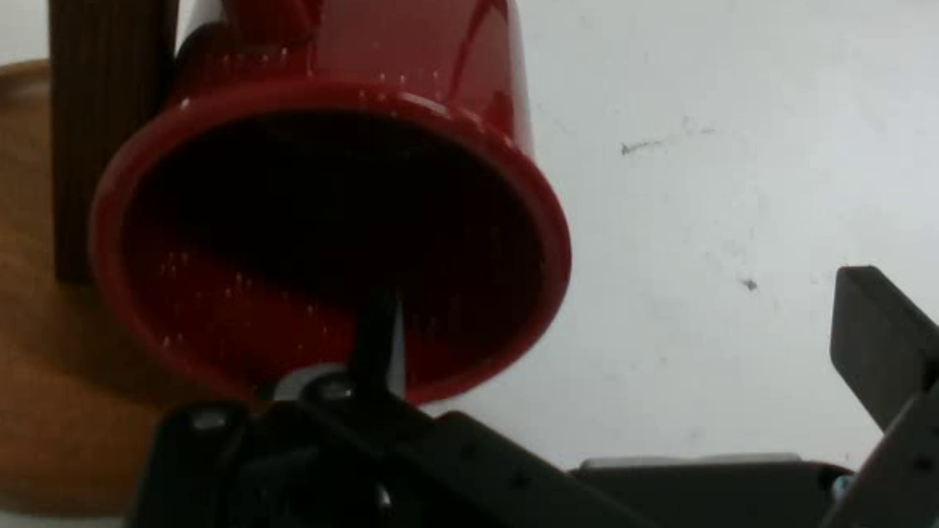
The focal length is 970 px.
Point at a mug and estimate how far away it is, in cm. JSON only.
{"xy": [330, 157], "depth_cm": 29.2}
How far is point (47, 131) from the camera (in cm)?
29.9
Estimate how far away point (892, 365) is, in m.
0.158
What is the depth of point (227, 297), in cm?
24.6
